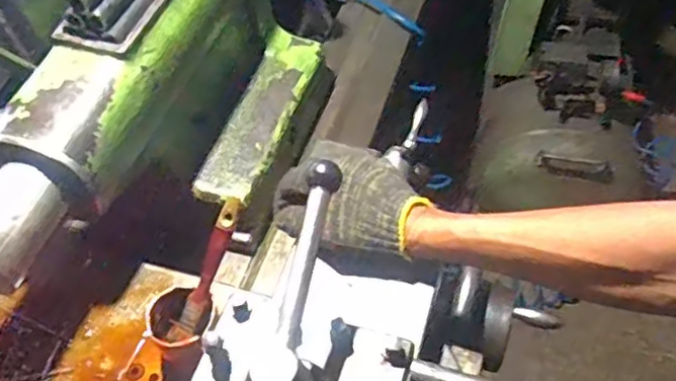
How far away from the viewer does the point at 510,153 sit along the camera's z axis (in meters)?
1.304

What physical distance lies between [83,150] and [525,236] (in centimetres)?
37.8

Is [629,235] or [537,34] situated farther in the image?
[537,34]

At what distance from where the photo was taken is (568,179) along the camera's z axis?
129.3 centimetres

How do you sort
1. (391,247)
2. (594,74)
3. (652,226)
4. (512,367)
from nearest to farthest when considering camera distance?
1. (652,226)
2. (391,247)
3. (594,74)
4. (512,367)

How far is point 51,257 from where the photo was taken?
0.676m

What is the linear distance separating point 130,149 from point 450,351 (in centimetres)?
39.9

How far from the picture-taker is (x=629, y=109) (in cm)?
128.5

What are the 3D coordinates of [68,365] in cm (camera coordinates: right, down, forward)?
(-25.7, 16.6, 61.8)

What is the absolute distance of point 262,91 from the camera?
85.2 centimetres

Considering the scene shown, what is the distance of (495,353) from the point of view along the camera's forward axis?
0.809 metres

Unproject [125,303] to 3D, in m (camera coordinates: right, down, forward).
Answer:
(-0.215, 0.114, 0.657)

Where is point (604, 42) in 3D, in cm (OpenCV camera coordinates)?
(56.3, -31.3, 136.9)

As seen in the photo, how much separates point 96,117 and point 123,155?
0.130 m

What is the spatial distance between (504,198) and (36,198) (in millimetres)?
998

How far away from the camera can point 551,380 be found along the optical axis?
1.424m

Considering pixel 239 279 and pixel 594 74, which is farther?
pixel 594 74

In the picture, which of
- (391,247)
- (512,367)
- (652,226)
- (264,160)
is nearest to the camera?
(652,226)

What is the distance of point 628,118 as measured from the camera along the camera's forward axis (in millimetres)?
1306

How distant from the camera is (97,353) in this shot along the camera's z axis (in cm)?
62.6

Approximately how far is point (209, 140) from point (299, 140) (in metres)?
0.115

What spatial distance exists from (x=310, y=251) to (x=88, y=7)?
0.351 metres

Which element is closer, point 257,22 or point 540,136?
point 257,22
